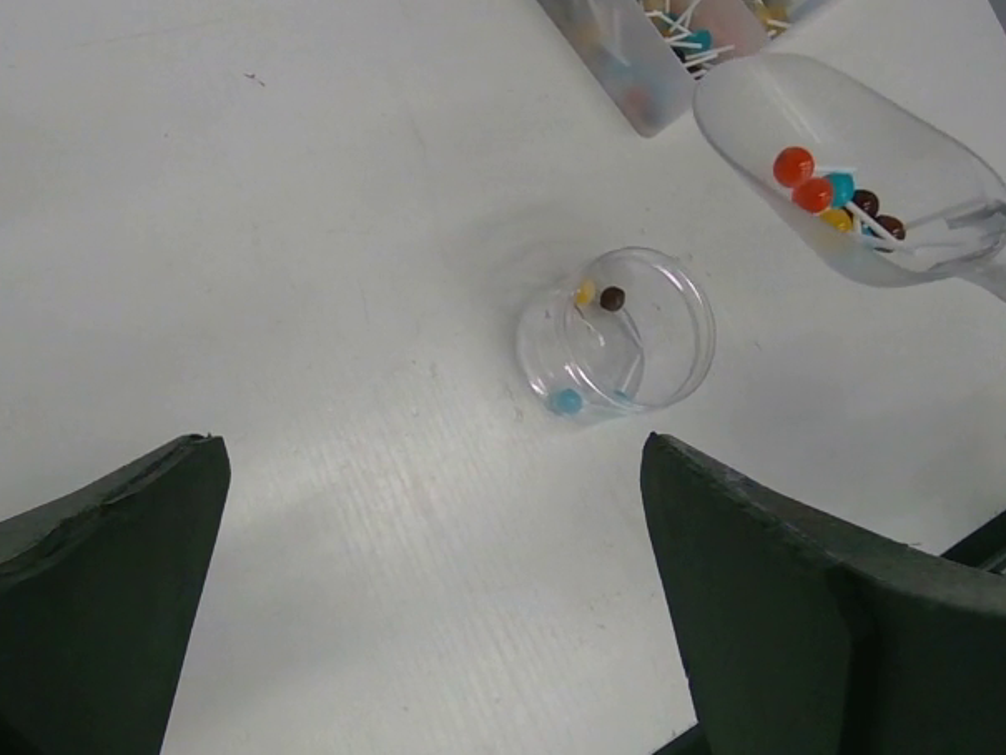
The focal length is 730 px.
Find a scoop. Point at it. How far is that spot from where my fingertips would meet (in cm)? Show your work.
Where the fingertips would meet: pixel (430, 452), depth ≈ 14.9 cm
Scoop: pixel (777, 102), depth ≈ 25.3 cm
Ahead = object depth - fingertip depth = 25.3 - 14.9 = 10.4 cm
Right of the fingertips ≈ 12.1 cm
Down from the fingertips ≈ -11.0 cm
Straight-line distance = √(ahead² + right² + down²) = √(10.4² + 12.1² + (-11.0)²) = 19.4 cm
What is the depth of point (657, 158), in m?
0.454
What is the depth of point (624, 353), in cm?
41.5
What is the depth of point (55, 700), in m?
0.085
